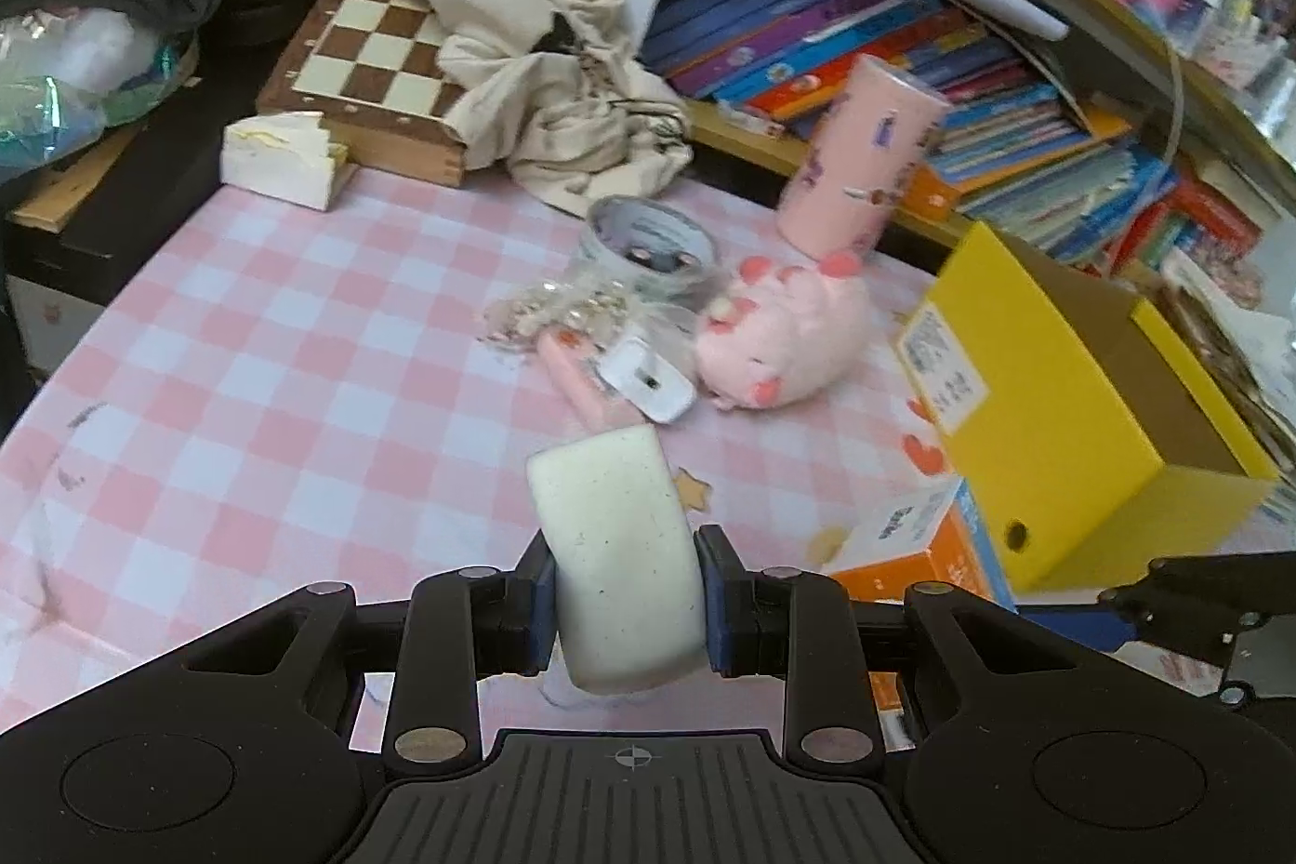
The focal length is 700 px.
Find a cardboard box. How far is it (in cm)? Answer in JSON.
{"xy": [1096, 444], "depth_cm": 30.7}
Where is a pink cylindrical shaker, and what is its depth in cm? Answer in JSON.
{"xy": [838, 204], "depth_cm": 51.6}
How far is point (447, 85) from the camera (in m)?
0.41
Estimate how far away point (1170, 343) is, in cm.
46.5
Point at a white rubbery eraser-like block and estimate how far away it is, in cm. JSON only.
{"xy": [631, 616], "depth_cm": 12.6}
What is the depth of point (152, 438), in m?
0.24
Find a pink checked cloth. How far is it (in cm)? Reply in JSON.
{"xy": [290, 405], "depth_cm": 27.7}
